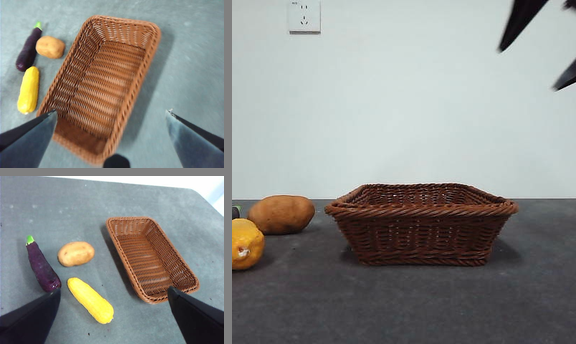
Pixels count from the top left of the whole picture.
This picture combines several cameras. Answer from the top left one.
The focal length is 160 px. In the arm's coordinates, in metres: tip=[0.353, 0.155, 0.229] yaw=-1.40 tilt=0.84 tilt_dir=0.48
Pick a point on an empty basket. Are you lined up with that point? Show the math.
Empty basket: pixel (105, 80)
Going straight down, the gripper lands at: (146, 136)
Gap right in the picture ≈ -0.085 m
Gap up in the picture ≈ 0.126 m
Picture right, in the arm's axes = (cos(yaw), sin(yaw)) = (cos(-1.40), sin(-1.40)) = (0.170, -0.985)
Picture up, in the arm's axes = (-sin(yaw), cos(yaw)) = (0.985, 0.170)
Move = gap right × picture right + gap up × picture up = -0.085 × (0.170, -0.985) + 0.126 × (0.985, 0.170) = (0.110, 0.105) m
New position = tip + move = (0.353, 0.155) + (0.110, 0.105) = (0.463, 0.260) m
Distance to move = √(0.110² + 0.105²) = 0.152 m
Lined up (within 0.02 m)? 0.152 ≥ 0.02, so no
